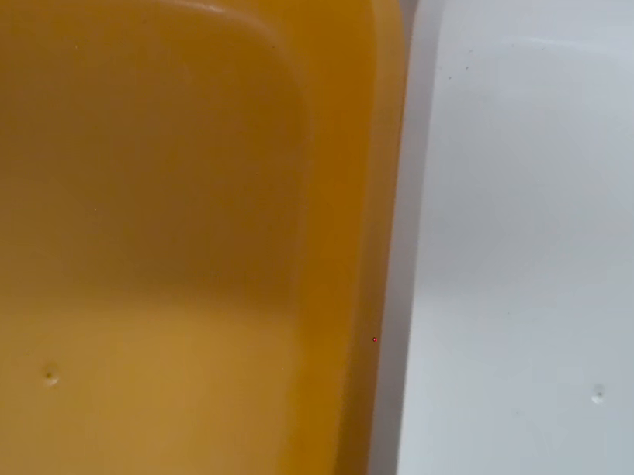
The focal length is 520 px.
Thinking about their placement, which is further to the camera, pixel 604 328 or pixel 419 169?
pixel 604 328

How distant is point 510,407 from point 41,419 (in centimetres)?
13.7

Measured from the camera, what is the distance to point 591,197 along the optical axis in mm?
162

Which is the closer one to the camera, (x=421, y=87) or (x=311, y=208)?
(x=421, y=87)

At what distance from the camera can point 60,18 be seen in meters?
0.162

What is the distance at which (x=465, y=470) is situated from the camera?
0.159 m

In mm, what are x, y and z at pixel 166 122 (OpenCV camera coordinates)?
(-44, -33, 162)

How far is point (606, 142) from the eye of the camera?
163 millimetres

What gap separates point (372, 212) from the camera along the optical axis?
3.92 inches

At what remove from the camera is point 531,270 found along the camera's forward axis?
0.161 meters

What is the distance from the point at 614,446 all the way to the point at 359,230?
0.124 m

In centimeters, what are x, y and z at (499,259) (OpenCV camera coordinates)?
(5.9, 0.6, 16.1)

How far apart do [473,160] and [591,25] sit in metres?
0.054

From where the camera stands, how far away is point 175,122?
162 mm

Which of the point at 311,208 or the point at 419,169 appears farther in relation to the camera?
the point at 311,208

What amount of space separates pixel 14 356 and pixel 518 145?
0.527 feet

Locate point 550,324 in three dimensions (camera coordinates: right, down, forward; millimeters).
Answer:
(76, 26, 161)

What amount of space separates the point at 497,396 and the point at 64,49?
0.536 ft

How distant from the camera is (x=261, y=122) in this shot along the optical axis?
0.530 feet

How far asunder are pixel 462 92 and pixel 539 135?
29mm

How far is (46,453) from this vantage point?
6.28 inches
